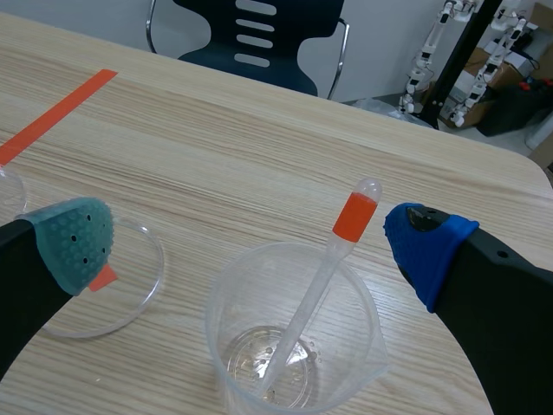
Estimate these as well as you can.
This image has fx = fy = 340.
Input: Can you tell how far the spot at pixel column 209, row 32 is from the camera in cm? Digits only.
Output: 108.5
Input: Depth of the spot at pixel column 262, row 39 from the viewer in cm? Digits only.
Output: 100.2
Input: Tell me how far into the scene the spot at pixel column 250, row 244 sits, measured from the camera. [cm] Digits only.
Output: 27.9
Input: is the spot at pixel column 174, row 23 nearer to camera compared to the spot at pixel column 86, row 132
Output: no
